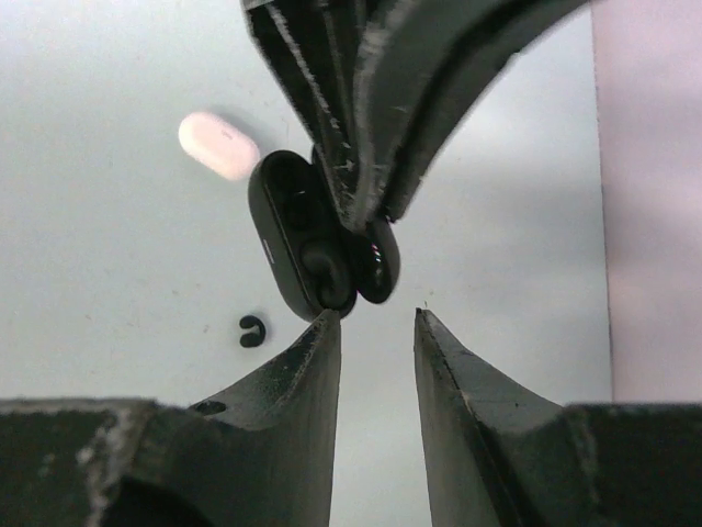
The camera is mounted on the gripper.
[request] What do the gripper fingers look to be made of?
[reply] They look like they are made of black plastic or rubber.
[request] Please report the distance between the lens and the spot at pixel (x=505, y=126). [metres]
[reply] 0.516 metres
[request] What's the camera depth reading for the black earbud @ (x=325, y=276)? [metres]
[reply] 0.174 metres
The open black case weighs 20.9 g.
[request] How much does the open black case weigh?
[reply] 20.9 g
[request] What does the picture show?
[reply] Dark gripper fingers are above a pale surface with an open black earbud case, a small pale pink rounded object and a small black C-shaped piece.
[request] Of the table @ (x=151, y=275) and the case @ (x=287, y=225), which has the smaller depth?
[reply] The case
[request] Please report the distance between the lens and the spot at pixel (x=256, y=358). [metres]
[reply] 0.401 metres
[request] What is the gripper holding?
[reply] The two lower fingers are apart with nothing between them, while a dark finger at the top overlaps the black case and may be touching it.
